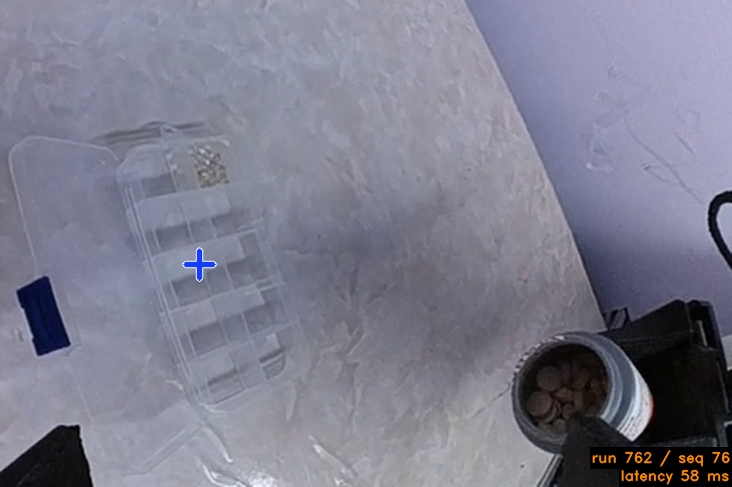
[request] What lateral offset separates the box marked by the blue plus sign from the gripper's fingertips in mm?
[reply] Left: 59 millimeters
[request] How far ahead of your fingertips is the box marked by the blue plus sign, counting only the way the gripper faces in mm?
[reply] Roughly 163 millimeters
